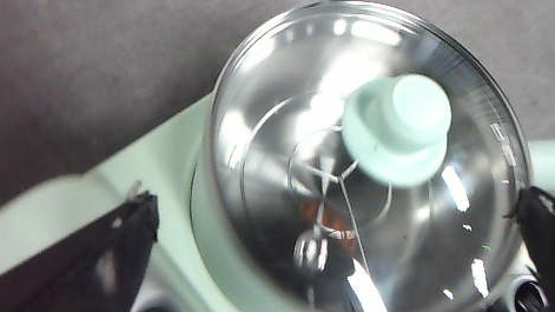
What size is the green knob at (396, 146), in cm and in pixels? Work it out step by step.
True size ≈ 4.5 cm
Opposite edges: (396, 77), (396, 186)
Apparent size = 186 - 77 = 109 px
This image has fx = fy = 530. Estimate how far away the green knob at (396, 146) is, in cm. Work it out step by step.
Depth = focal length * true size / apparent size = 530 * 4.5 / 109 = 21.9 cm
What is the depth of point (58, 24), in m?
0.38
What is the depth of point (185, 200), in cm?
29.4
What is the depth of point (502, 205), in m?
0.26
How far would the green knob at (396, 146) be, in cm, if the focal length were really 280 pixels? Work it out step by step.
Depth = focal length * true size / apparent size = 280 * 4.5 / 109 = 11.6 cm
